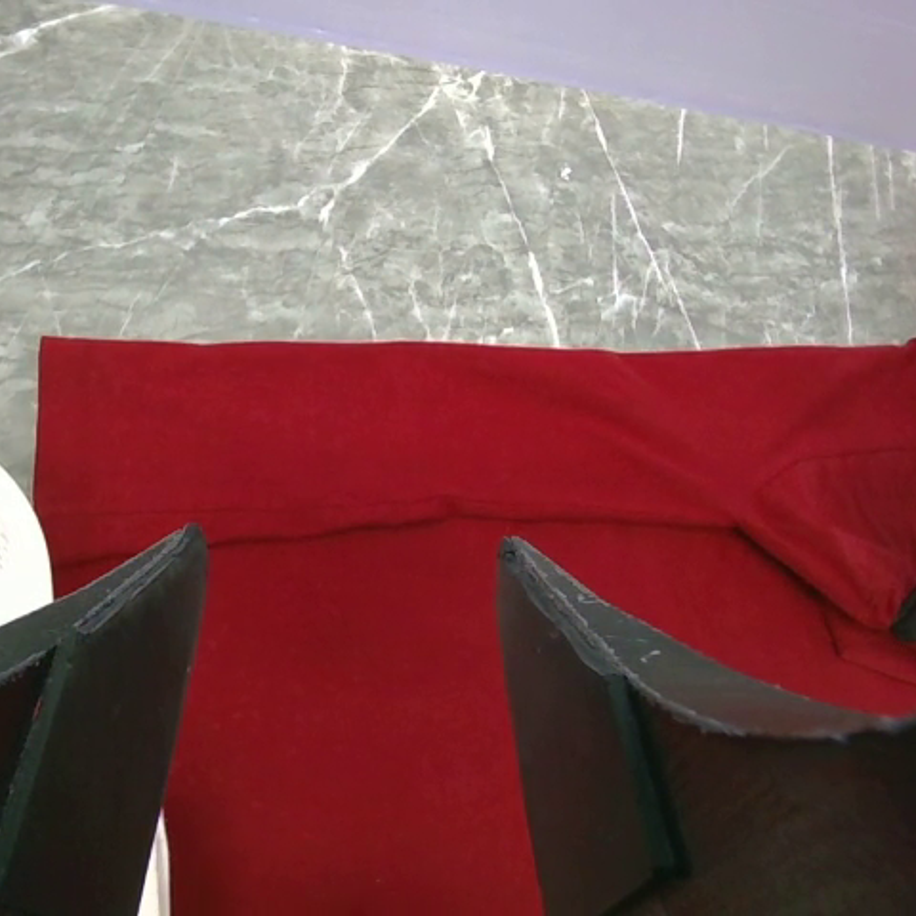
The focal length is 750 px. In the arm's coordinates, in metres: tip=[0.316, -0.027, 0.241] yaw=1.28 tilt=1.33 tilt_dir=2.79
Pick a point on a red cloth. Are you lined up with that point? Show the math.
Red cloth: at (756, 500)
Spot straight below the gripper: (242, 701)
Gap right in the picture ≈ 0.303 m
Gap up in the picture ≈ 0.131 m
Picture right, in the arm's axes = (cos(yaw), sin(yaw)) = (cos(1.28), sin(1.28)) = (0.287, 0.958)
Picture up, in the arm's axes = (-sin(yaw), cos(yaw)) = (-0.958, 0.287)
Move = gap right * picture right + gap up * picture up = 0.303 * (0.287, 0.958) + 0.131 * (-0.958, 0.287) = (-0.039, 0.328) m
New position = tip + move = (0.316, -0.027) + (-0.039, 0.328) = (0.277, 0.301) m
Length of the move = sqrt((-0.039)^2 + 0.328^2) = 0.330 m
Lined up (within 0.02 m)? 0.330 >= 0.02, so no
